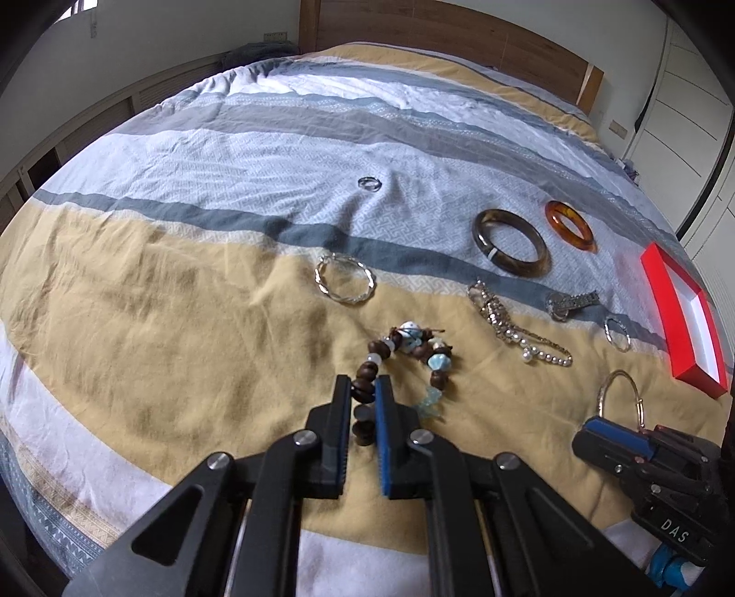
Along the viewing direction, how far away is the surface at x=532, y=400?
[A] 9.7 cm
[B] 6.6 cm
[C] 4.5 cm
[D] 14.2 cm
[D] 14.2 cm
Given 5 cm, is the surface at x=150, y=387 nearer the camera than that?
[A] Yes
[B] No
[B] No
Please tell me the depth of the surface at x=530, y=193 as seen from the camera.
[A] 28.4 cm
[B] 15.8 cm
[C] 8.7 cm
[A] 28.4 cm
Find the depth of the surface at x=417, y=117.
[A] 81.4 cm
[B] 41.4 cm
[B] 41.4 cm
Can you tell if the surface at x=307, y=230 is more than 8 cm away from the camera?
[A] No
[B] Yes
[B] Yes
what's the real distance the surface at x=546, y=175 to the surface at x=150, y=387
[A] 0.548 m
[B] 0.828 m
[A] 0.548 m
